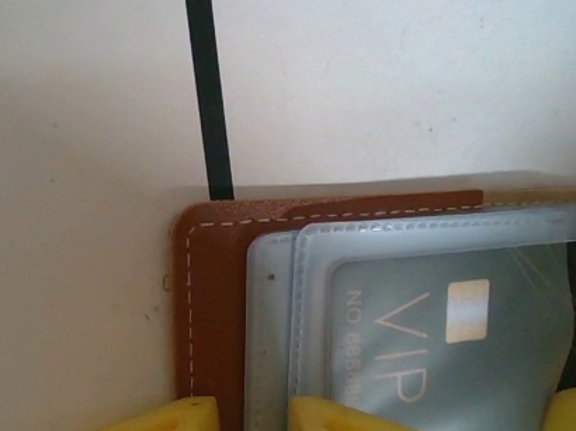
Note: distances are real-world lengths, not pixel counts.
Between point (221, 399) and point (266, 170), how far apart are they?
1.48 inches

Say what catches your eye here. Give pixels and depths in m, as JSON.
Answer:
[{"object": "card holder", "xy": [204, 302], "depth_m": 0.086}, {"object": "credit card", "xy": [458, 344], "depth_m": 0.101}]

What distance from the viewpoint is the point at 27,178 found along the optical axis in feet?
0.24

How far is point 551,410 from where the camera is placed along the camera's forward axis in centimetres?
10.8

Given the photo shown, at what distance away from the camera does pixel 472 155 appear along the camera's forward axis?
0.339ft

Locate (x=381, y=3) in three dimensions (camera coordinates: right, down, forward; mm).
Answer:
(15, -34, 90)

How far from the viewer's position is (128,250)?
8.2 centimetres

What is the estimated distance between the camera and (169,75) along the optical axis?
0.260 feet

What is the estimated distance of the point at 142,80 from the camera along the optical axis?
78mm

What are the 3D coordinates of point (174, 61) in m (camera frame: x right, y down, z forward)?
(-0.016, -0.022, 0.079)

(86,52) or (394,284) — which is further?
(394,284)

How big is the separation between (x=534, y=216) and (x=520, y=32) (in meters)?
0.03

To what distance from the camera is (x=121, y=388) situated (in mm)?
85

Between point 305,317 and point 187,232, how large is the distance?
0.02 meters

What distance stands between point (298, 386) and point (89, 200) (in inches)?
1.76

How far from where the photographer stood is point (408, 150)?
0.10m
